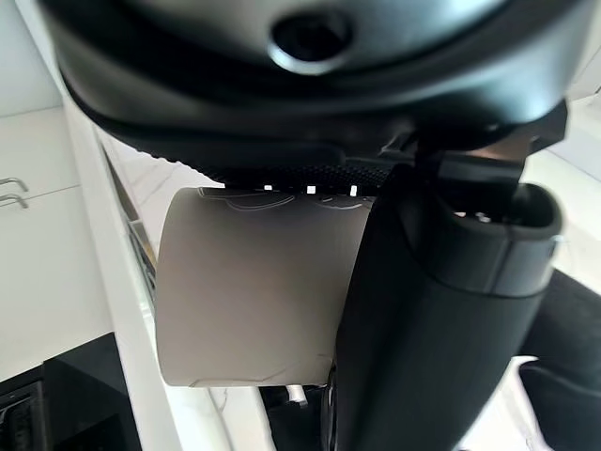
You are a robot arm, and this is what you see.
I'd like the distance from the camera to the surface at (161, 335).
About 8.9 cm.
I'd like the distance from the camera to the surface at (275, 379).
About 9.3 cm.
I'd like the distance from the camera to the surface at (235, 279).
About 9.0 cm.
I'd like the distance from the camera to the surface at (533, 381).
About 7.7 cm.
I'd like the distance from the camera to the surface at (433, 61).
About 4.4 cm.
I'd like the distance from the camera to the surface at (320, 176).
About 8.8 cm.
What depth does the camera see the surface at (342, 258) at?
About 9.0 cm.
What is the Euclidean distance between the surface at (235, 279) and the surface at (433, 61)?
About 7.5 cm.
